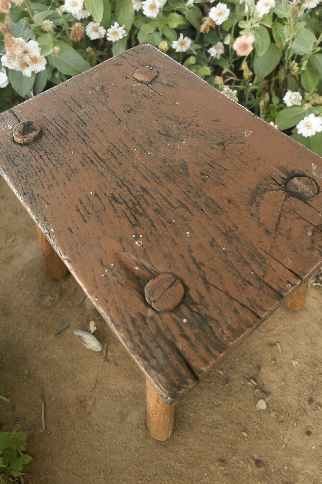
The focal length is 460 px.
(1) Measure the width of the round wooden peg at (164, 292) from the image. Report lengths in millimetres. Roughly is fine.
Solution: 33 millimetres.
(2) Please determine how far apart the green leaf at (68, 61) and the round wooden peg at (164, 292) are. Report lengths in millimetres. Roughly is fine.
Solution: 461 millimetres.
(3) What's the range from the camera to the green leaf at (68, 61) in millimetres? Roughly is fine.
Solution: 694 millimetres.
